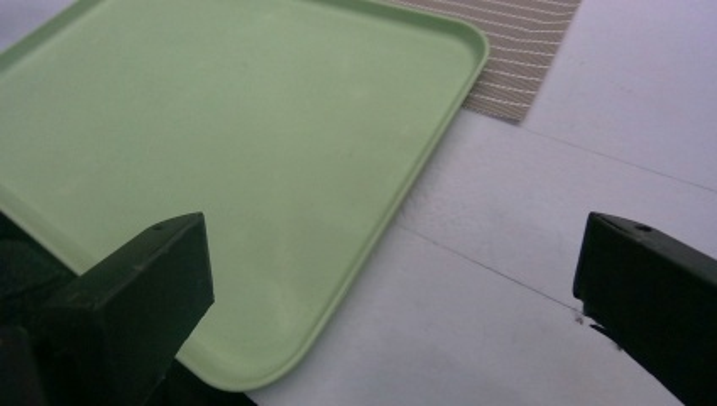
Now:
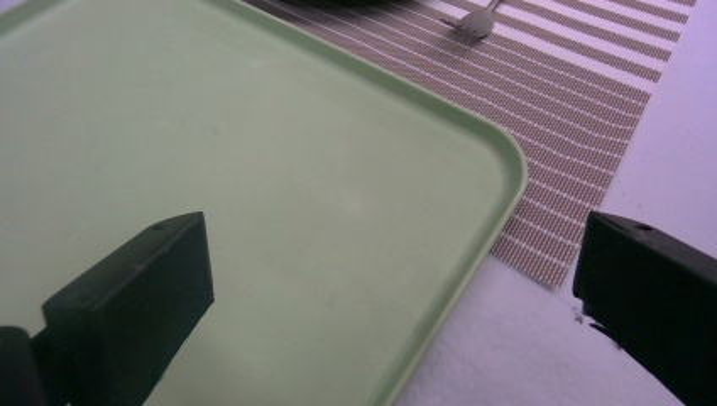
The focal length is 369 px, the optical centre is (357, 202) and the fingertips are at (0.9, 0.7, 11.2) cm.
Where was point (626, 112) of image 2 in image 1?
[566, 4]
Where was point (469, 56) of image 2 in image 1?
out of view
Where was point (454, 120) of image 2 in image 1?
[429, 27]
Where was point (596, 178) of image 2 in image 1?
[545, 49]
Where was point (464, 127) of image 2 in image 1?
[438, 31]
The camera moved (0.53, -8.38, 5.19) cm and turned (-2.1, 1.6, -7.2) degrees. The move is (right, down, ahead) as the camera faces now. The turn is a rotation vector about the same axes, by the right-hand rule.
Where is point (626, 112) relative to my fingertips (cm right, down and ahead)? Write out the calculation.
Match in image 1: (566, 4)
Lens distortion: small
Corrected for the turn = (566, 4) rotated by (2.1, -1.6, 7.2) degrees = (580, 17)
Shift in y = 17 − 112 = -95 px
Pixels from centre = 17 − 202 = -185 px
Depth = (focal length × move down − pixels from centre × move ahead) ÷ shift = (369 × (-8.38) − (-185) × 5.19) ÷ (-95) = (-3092.22 − (-960.15)) ÷ (-95) = -2132.07 ÷ (-95) = 22.4 cm
Right of the camera ≈ 16.5 cm
Down from the camera ≈ -5.5 cm
From the fingertips = (right, down, depth) − fingertips = (16.5, -5.5, 22.4) − (0.9, 0.7, 11.2) = (15.6, -6.2, 11.2) cm
Between the fingers? no
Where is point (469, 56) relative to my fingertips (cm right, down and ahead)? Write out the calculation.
Match in image 1: out of view, so can't triangulate
Estimated depth ≈ 24.7 cm
Right of the camera = (x − centre x) × depth ÷ focal length = (469 − 357) × 24.7 ÷ 369 = 7.5 cm
Down from the camera = (y − centre y) × depth ÷ focal length = (56 − 202) × 24.7 ÷ 369 = -9.8 cm
From the fingertips = (right, down, depth) − fingertips = (7.5, -9.8, 24.7) − (0.9, 0.7, 11.2) = (6.6, -10.5, 13.5) cm
Between the fingers? no
